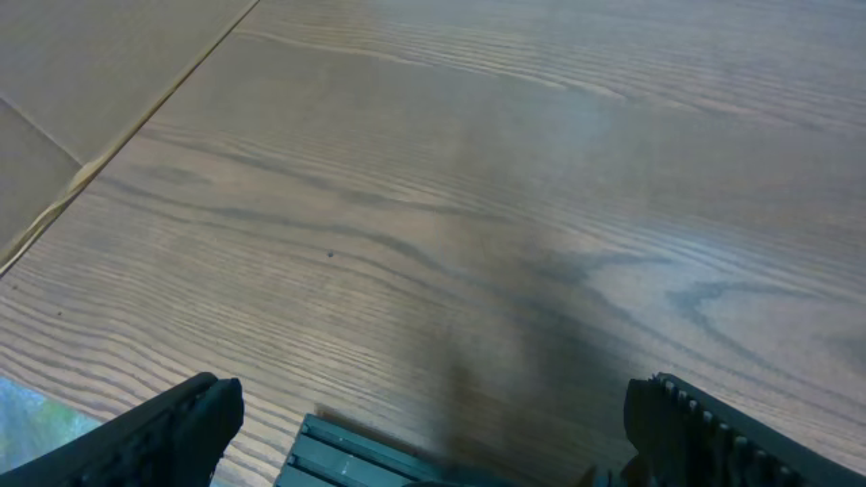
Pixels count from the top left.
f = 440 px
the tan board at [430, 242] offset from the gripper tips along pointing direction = 28.1 centimetres.
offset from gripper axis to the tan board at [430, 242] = 0.5 centimetres left, 9.9 centimetres down.
